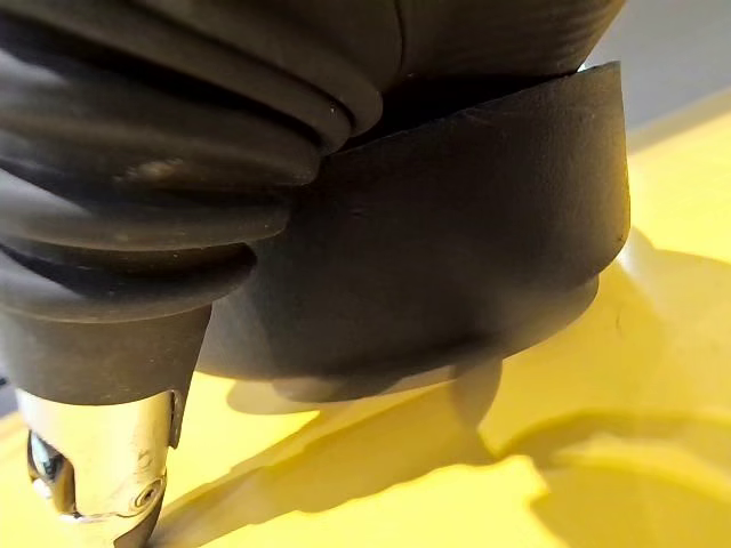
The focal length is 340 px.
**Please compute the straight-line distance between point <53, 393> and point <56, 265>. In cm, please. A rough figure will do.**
That's roughly 3 cm.

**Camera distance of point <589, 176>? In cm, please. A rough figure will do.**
Its depth is about 9 cm.

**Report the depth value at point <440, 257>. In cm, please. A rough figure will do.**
About 9 cm.

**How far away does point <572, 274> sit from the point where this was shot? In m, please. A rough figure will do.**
Approximately 0.11 m.

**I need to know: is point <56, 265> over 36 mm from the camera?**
yes

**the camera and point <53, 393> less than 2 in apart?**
no

